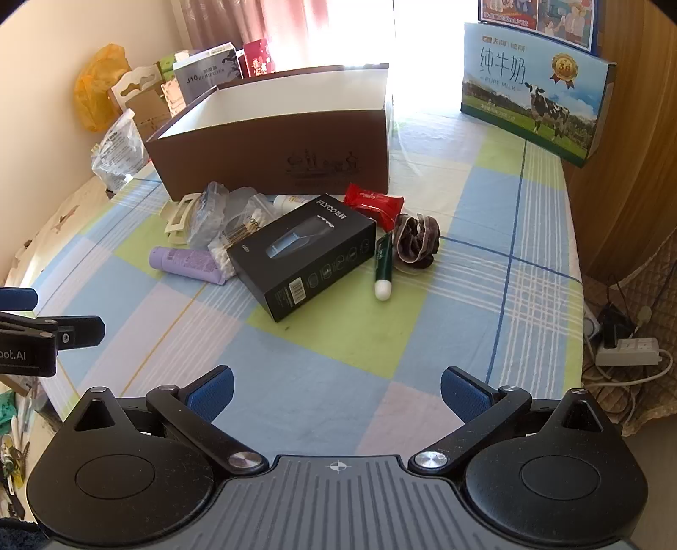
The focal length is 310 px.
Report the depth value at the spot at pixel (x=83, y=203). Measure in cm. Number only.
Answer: 117.1
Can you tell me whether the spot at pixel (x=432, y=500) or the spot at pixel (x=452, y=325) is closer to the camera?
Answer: spot at pixel (x=432, y=500)
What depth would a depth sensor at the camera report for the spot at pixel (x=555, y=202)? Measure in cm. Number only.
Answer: 34.8
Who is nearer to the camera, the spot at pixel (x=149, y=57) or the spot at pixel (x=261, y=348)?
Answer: spot at pixel (x=261, y=348)
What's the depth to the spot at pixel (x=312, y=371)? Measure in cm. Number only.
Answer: 25.7
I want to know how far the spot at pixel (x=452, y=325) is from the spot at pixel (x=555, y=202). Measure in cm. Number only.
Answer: 26.2
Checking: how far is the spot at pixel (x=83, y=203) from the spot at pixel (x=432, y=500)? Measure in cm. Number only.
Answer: 179.3
